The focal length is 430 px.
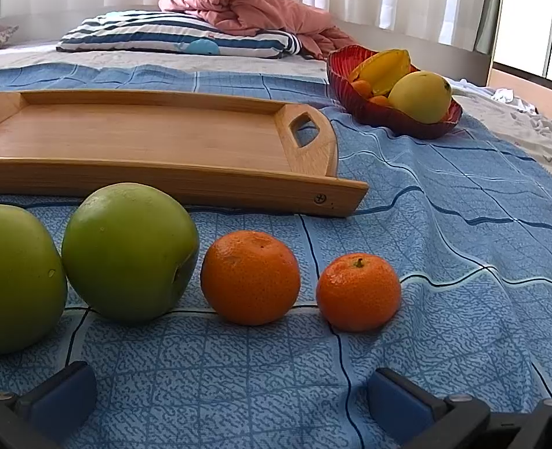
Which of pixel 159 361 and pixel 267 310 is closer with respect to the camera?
pixel 159 361

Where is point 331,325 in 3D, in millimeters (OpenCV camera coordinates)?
(24, 43, 182)

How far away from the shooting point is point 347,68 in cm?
65.5

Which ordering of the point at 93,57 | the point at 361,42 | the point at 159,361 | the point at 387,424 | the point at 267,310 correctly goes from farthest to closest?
the point at 361,42
the point at 93,57
the point at 267,310
the point at 159,361
the point at 387,424

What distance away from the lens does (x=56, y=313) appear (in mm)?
145

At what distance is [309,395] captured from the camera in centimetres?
14.1

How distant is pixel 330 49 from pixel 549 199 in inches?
49.91

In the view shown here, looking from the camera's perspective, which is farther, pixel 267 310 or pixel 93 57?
pixel 93 57

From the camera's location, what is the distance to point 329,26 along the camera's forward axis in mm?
1524

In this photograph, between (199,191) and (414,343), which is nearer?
(414,343)

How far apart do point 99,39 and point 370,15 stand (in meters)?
1.119

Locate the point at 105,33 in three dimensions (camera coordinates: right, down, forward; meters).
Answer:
(-0.484, -0.577, 1.125)

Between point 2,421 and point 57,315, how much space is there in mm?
85

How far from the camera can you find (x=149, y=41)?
113.7 cm

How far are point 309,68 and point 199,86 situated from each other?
0.572 meters

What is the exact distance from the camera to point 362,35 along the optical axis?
1708 mm

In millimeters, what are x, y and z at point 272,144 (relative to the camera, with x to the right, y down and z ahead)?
(-3, -74, 397)

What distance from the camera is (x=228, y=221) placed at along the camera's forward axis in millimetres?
269

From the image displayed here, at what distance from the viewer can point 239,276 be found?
0.169 meters

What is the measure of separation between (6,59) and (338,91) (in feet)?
3.268

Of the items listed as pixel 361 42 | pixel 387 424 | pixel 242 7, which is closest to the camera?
pixel 387 424

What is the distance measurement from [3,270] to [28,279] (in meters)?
0.010

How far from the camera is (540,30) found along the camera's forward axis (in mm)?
1249
